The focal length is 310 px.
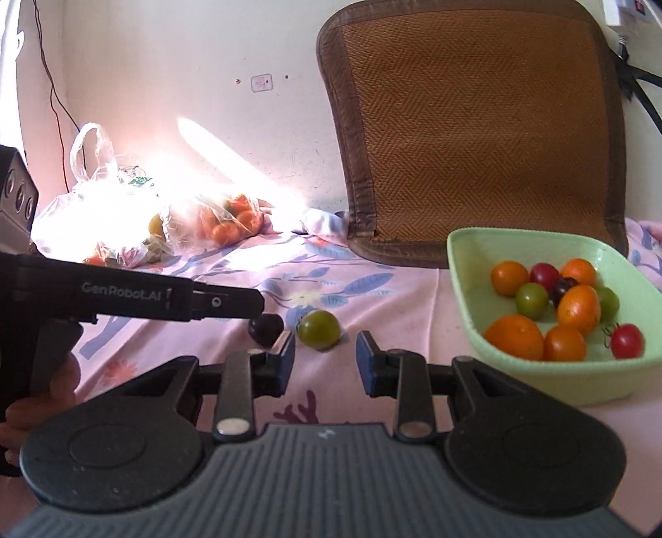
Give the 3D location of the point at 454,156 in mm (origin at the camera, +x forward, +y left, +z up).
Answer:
(324, -153, 129)

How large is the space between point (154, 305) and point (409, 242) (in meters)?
0.280

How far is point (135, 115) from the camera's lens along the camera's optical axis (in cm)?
45.6

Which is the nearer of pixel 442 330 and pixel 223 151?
pixel 442 330

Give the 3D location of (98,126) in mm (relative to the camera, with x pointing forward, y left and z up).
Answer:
(313, 318, 196)

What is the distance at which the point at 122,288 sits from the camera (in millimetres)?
105

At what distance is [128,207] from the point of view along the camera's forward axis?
39.4 cm

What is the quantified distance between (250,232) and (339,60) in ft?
0.855

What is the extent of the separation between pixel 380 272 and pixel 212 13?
452 millimetres

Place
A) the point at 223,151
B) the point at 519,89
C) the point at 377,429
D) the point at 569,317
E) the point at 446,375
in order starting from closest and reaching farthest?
the point at 377,429
the point at 446,375
the point at 569,317
the point at 519,89
the point at 223,151

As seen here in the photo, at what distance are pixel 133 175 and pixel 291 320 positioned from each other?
36.7 cm

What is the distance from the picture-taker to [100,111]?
47.2 cm

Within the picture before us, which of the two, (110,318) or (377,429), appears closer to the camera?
(377,429)

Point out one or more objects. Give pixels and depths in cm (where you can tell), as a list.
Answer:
- woven brown mat [476, 124]: 29.8 cm
- green tomato [320, 329]: 20.3 cm
- light green tub [468, 290]

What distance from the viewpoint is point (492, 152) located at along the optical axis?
11.94 inches

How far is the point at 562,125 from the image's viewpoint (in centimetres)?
25.2

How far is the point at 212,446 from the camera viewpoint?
0.169 feet

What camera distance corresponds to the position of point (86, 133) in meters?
0.307
